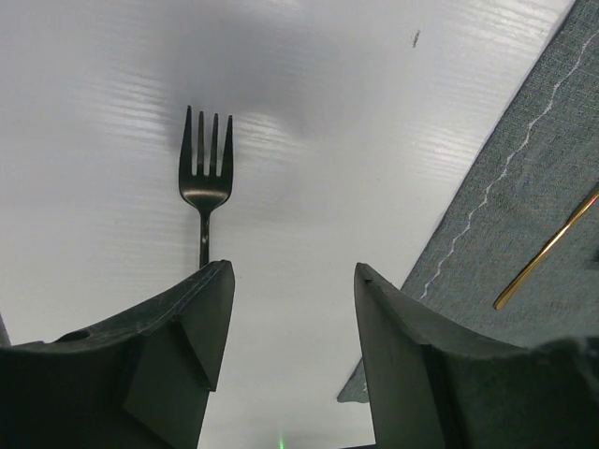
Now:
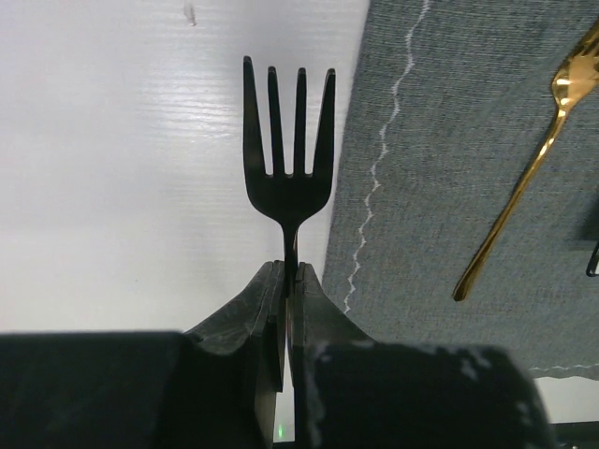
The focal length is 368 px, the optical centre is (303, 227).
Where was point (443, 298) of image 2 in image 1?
[485, 306]
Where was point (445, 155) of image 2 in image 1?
[538, 183]
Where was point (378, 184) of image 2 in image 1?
[485, 201]
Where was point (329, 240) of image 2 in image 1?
[428, 248]
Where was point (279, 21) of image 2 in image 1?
[478, 57]
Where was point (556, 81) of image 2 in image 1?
out of view
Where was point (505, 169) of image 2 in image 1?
[571, 199]
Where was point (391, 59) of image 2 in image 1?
[539, 102]
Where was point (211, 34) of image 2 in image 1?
[425, 56]
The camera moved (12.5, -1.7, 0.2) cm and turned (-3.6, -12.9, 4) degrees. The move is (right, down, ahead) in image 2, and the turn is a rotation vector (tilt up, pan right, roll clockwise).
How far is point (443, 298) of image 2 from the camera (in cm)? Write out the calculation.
Same point in image 1: (485, 306)
Lens distortion: small
Corrected for the turn = (485, 306) rotated by (3.6, 12.9, -4) degrees = (606, 275)
Shift in x = 606 - 443 = 163 px
Pixels from centre = 606 - 303 = 303 px
Depth = (focal length · move right - pixels from centre · move ahead) / shift = (368 · 12.5 - 303 · 0.2) / 163 = (4600 - 60.6) / 163 = 4539.4 / 163 = 27.8 cm
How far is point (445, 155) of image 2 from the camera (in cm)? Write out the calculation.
Same point in image 1: (538, 183)
Lens distortion: small
Corrected for the turn = (538, 183) rotated by (3.6, 12.9, -4) degrees = (675, 125)
Shift in x = 675 - 445 = 230 px
Pixels from centre = 675 - 303 = 372 px
Depth = (focal length · move right - pixels from centre · move ahead) / shift = (368 · 12.5 - 372 · 0.2) / 230 = (4600 - 74.4) / 230 = 4525.6 / 230 = 19.7 cm
